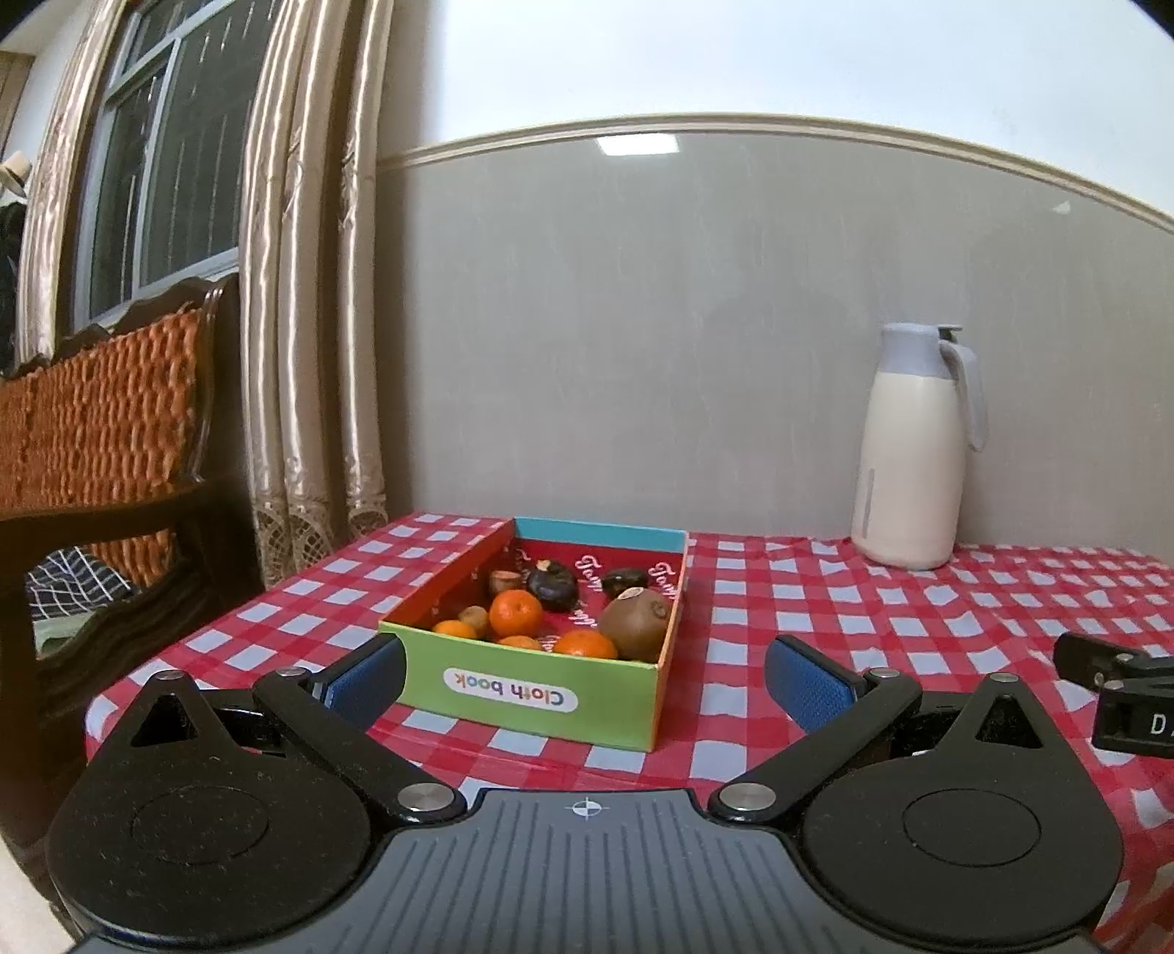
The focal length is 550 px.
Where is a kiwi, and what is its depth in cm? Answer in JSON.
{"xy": [633, 621], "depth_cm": 35.0}
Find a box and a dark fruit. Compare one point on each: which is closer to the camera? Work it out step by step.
Box: at (544, 693), depth ≈ 28.4 cm
Dark fruit: at (556, 588), depth ≈ 45.2 cm
Comparison: 28.4 < 45.2
Closer to the camera: box
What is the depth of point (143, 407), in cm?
72.0
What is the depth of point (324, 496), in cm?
69.9
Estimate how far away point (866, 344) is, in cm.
60.8
